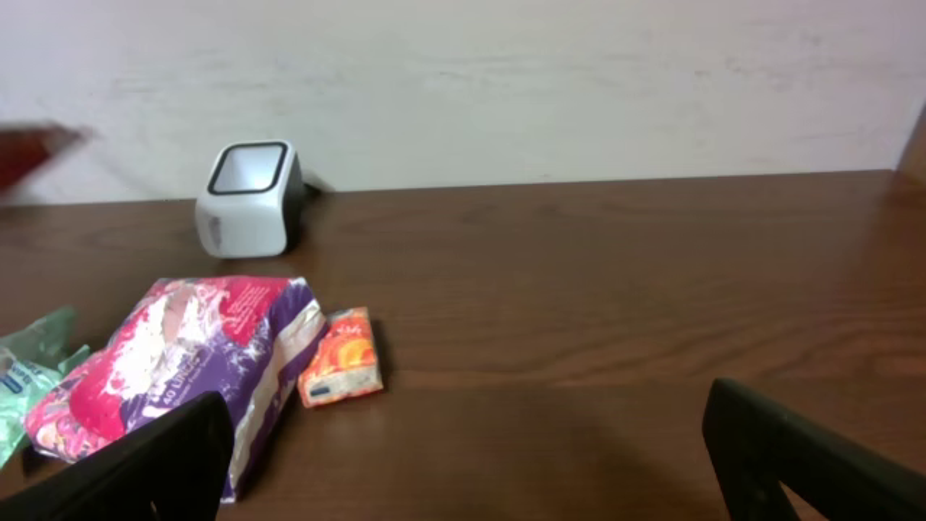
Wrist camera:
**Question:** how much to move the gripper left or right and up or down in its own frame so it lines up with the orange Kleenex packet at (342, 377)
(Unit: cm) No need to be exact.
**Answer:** left: 7 centimetres / down: 12 centimetres

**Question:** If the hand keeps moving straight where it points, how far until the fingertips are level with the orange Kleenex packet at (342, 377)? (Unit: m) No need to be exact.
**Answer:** 0.17 metres

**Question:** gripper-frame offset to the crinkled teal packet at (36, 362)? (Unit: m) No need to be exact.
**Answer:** left: 0.28 metres / down: 0.12 metres / forward: 0.18 metres

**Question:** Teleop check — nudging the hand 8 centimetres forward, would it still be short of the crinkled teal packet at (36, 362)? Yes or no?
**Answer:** yes

